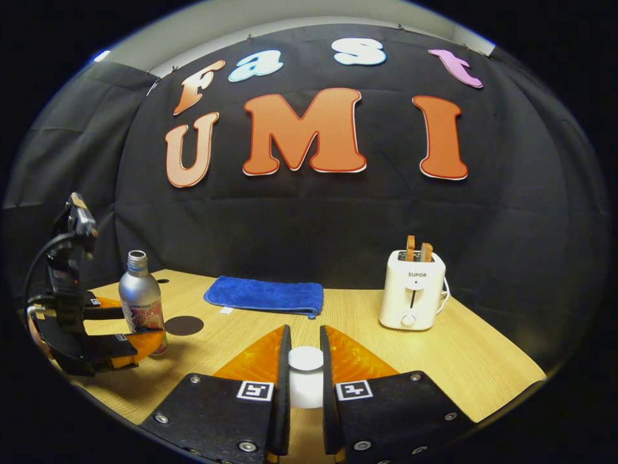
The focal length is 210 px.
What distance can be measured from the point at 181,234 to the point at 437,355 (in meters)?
0.869

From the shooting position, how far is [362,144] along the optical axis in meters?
0.489

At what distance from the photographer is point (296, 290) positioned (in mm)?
555

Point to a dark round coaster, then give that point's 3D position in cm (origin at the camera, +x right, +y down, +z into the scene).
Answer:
(183, 325), at (-27.5, 23.2, 34.2)

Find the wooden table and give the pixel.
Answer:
[468, 361]

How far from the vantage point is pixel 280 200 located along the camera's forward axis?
57.6 cm

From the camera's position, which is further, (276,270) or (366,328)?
(276,270)

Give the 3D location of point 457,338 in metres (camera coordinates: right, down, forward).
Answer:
(0.295, 0.231, 0.269)

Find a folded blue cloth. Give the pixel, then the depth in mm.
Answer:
(265,295), 526 mm

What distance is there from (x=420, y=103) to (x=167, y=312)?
0.941 metres

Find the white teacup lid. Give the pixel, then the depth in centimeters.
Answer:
(306, 361), 9.8 centimeters

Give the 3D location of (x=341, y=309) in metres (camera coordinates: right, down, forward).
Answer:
(0.084, 0.220, 0.481)

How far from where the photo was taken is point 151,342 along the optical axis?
0.170 meters

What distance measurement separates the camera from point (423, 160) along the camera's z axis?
0.452 metres

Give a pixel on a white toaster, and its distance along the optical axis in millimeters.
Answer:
[413,290], 328 millimeters

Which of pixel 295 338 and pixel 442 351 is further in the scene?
pixel 295 338

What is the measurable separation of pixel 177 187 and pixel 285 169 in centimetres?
43.8

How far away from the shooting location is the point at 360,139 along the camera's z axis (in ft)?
1.594

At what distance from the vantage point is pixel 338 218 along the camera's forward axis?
552 millimetres

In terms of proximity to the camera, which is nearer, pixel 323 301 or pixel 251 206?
pixel 323 301

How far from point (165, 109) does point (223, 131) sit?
18.88 inches

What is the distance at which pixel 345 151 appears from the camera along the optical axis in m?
0.503
